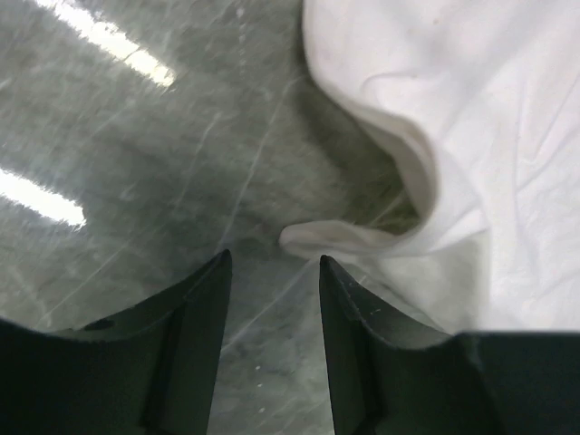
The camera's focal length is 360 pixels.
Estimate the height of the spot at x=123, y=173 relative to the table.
0 mm
